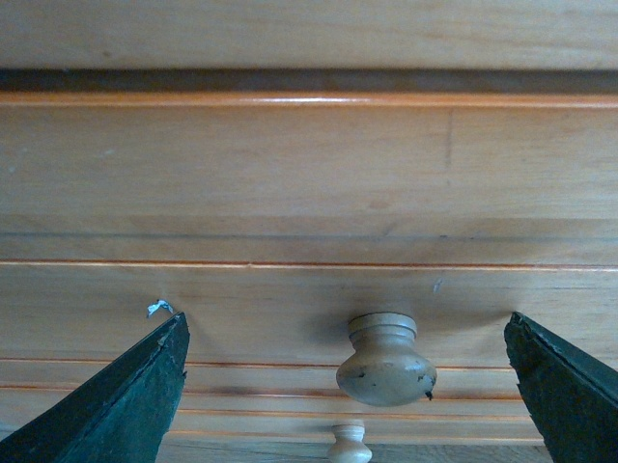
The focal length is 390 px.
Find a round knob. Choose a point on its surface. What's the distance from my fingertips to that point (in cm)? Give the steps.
Where the fingertips would meet: pixel (340, 322), depth ≈ 10.0 cm
Round knob: pixel (385, 358), depth ≈ 9.1 cm
Ahead = object depth - fingertip depth = 9.1 - 10.0 = -0.9 cm
Right of the fingertips ≈ 1.0 cm
Down from the fingertips ≈ 0.7 cm
Distance = √(ahead² + right² + down²) = √((-0.9)² + 1.0² + 0.7²) = 1.5 cm
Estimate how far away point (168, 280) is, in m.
0.087
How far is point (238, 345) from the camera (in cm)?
12.0
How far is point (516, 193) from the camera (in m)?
0.063
